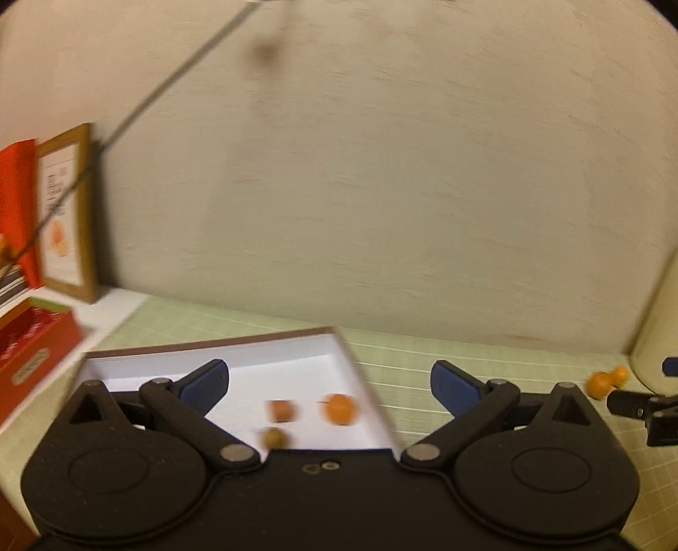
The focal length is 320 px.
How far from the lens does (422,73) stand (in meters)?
0.307

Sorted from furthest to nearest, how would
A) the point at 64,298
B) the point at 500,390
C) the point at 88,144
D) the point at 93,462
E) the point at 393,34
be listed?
the point at 64,298
the point at 88,144
the point at 393,34
the point at 500,390
the point at 93,462

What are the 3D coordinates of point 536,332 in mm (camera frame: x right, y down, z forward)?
(318, 68, 414)

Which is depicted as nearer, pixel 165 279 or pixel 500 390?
pixel 500 390

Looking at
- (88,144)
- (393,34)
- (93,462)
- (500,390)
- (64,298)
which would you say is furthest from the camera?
(64,298)

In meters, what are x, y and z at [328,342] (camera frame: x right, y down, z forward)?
(-0.005, 0.065, 0.381)

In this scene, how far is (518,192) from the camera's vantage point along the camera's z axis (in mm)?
342

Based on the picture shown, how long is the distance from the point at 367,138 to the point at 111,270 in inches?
21.96

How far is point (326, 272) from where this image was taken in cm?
44.7

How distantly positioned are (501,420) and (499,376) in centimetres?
33.5

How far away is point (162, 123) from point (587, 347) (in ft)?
2.580

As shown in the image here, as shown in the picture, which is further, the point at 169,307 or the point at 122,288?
the point at 122,288

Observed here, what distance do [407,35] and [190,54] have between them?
30.9 cm

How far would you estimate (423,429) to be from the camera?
289 mm

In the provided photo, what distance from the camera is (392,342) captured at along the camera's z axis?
1.386ft

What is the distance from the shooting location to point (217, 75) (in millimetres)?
350

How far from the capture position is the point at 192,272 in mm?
496

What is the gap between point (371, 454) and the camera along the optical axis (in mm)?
62

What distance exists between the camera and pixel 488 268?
394 mm

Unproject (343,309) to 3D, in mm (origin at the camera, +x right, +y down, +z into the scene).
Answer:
(17, 31, 467)

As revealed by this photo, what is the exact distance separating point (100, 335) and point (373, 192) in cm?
46.2

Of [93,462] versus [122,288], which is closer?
[93,462]

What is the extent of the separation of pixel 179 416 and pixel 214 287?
45.5 centimetres
